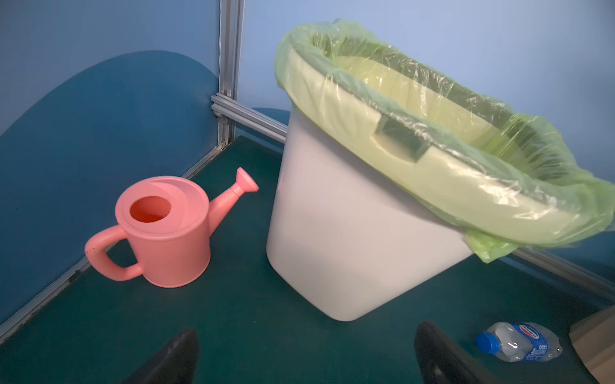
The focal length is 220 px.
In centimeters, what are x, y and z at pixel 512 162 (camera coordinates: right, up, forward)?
(22.7, 5.1, 23.4)

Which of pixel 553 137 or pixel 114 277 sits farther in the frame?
pixel 114 277

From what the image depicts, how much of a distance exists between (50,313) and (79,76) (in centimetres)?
25.6

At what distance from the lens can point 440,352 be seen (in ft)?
0.24

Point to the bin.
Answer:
(332, 233)

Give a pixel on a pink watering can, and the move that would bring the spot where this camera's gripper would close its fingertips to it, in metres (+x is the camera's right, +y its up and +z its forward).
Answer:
(162, 233), offset (-0.151, 0.030, 0.140)

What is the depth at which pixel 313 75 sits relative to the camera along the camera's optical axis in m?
0.14

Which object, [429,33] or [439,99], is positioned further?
[429,33]

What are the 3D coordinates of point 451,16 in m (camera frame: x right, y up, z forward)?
(0.234, 0.289, 0.341)

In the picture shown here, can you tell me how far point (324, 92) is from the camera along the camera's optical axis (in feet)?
0.46

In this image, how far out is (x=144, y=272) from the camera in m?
0.28

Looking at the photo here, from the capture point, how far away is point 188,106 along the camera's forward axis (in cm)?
42.4

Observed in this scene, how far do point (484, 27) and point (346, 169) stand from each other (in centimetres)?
37.9

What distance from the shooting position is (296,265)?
30.0 centimetres

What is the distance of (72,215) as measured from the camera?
28.6 cm

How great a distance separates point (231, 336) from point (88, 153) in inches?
11.47

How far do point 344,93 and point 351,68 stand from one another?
0.608ft

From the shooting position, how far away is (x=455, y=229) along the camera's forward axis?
0.16m

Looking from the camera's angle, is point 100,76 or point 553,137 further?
point 100,76
